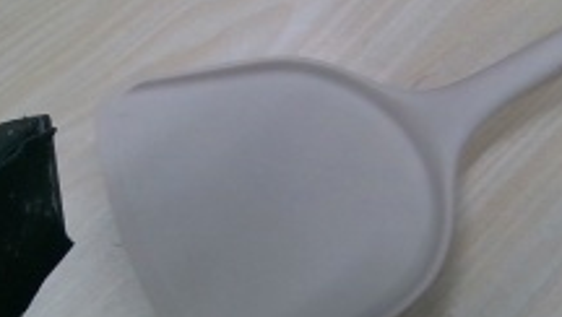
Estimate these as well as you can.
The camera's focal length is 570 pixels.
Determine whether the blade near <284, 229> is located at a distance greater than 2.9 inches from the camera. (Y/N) Y
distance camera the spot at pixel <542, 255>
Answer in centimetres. 17.3 centimetres
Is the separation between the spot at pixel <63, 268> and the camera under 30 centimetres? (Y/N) Y
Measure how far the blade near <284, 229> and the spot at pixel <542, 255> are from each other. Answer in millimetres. 80 millimetres
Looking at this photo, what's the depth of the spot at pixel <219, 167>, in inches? 7.6 inches
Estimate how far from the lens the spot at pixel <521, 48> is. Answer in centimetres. 20.0 centimetres
